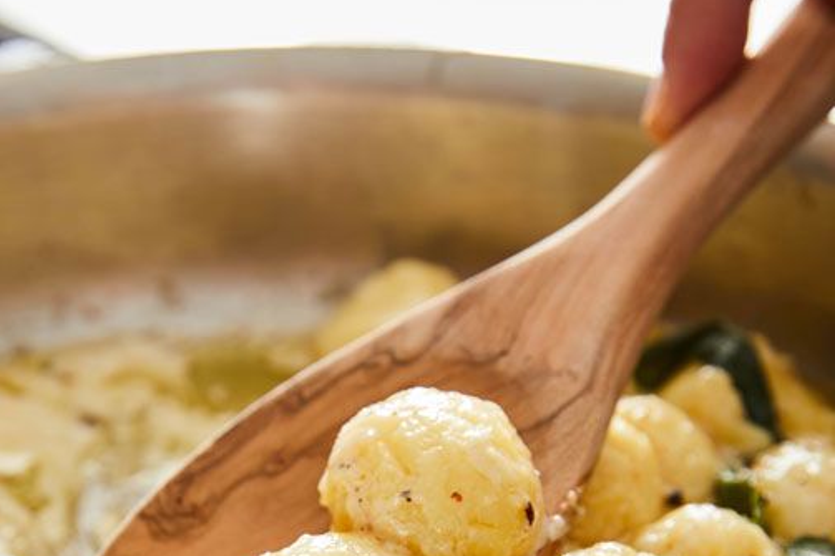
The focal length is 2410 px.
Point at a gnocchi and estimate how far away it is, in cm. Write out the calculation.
Location: (439, 485)
Opposite edges: (339, 432), (540, 540)
Size in the image = sqrt((540 - 339)^2 + (540 - 432)^2) = 228 px
Actual size ≈ 3.1 cm
Depth = focal length * actual size / size in the image = 2410 * 3.1 / 228 = 32.8 cm
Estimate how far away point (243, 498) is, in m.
0.375
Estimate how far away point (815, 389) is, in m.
0.432
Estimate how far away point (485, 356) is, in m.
0.376
